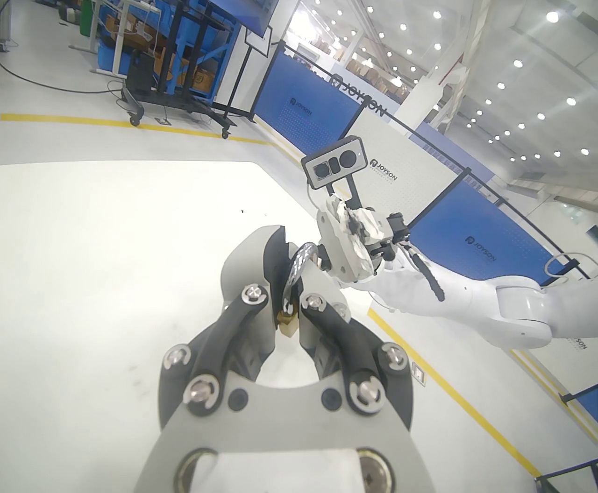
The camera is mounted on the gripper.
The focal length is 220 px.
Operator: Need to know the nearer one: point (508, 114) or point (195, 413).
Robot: point (195, 413)
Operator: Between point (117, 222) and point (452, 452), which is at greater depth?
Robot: point (452, 452)
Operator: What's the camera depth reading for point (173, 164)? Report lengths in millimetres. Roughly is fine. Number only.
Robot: 535
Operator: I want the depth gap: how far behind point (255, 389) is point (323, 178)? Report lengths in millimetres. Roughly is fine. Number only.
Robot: 184
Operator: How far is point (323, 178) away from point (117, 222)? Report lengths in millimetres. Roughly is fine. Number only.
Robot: 334
